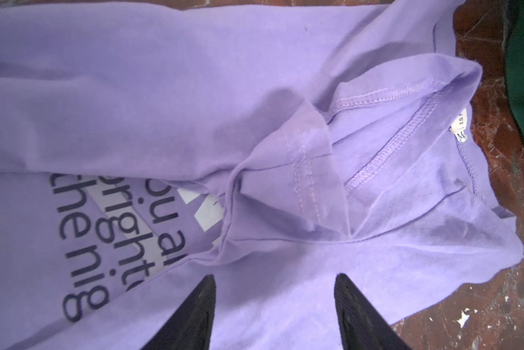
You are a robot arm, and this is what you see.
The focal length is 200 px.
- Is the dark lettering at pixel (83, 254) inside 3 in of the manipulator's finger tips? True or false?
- false
